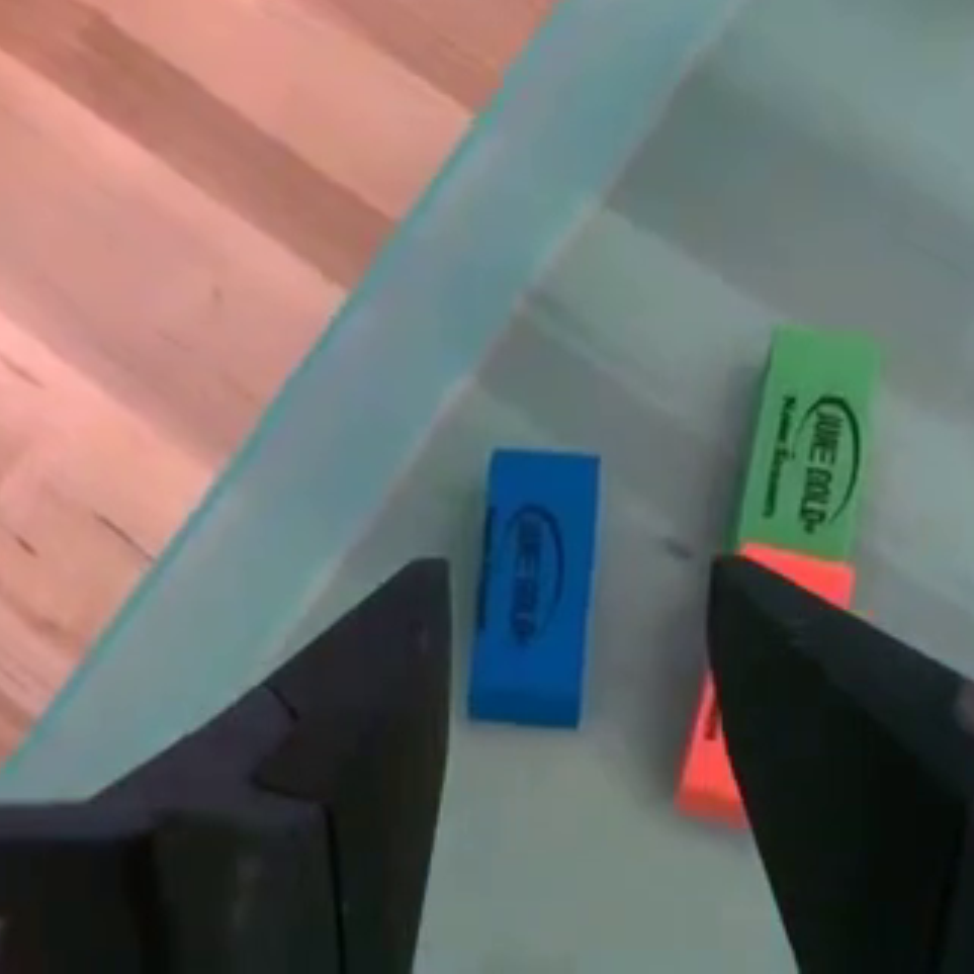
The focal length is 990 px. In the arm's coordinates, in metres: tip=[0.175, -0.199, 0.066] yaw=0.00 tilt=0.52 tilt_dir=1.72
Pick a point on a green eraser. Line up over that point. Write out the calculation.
Green eraser: at (820, 377)
Going straight down, the gripper lands at: (592, 593)
Error right in the picture ≈ 0.042 m
Error up in the picture ≈ 0.039 m
Picture right, in the arm's axes = (cos(yaw), sin(yaw)) = (cos(0.00), sin(0.00)) = (1.000, 0.000)
Picture up, in the arm's axes = (-sin(yaw), cos(yaw)) = (0.000, 1.000)
Move = error right × picture right + error up × picture up = 0.042 × (1.000, 0.000) + 0.039 × (0.000, 1.000) = (0.042, 0.039) m
Goal = tip + move = (0.175, -0.199) + (0.042, 0.039) = (0.217, -0.160) m
Length of the move = √(0.042² + 0.039²) = 0.057 m
Lined up already (within 0.02 m)? 0.057 ≥ 0.02, so no
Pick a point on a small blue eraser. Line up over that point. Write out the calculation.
Small blue eraser: at (544, 487)
Going straight down, the gripper lands at: (592, 593)
Error right in the picture ≈ -0.008 m
Error up in the picture ≈ 0.019 m
Picture right, in the arm's axes = (cos(yaw), sin(yaw)) = (cos(0.00), sin(0.00)) = (1.000, 0.000)
Picture up, in the arm's axes = (-sin(yaw), cos(yaw)) = (0.000, 1.000)
Move = error right × picture right + error up × picture up = -0.008 × (1.000, 0.000) + 0.019 × (0.000, 1.000) = (-0.008, 0.019) m
Goal = tip + move = (0.175, -0.199) + (-0.008, 0.019) = (0.167, -0.180) m
Length of the move = √((-0.008)² + 0.019²) = 0.021 m
Lined up already (within 0.02 m)? 0.021 ≥ 0.02, so no
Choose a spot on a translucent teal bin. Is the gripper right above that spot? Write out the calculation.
Translucent teal bin: at (826, 128)
Going straight down, the gripper lands at: (592, 593)
Error right in the picture ≈ 0.047 m
Error up in the picture ≈ 0.090 m
Picture right, in the arm's axes = (cos(yaw), sin(yaw)) = (cos(0.00), sin(0.00)) = (1.000, 0.000)
Picture up, in the arm's axes = (-sin(yaw), cos(yaw)) = (0.000, 1.000)
Move = error right × picture right + error up × picture up = 0.047 × (1.000, 0.000) + 0.090 × (0.000, 1.000) = (0.047, 0.090) m
Goal = tip + move = (0.175, -0.199) + (0.047, 0.090) = (0.222, -0.109) m
Length of the move = √(0.047² + 0.090²) = 0.102 m
Lined up (within 0.02 m)? 0.102 ≥ 0.02, so no
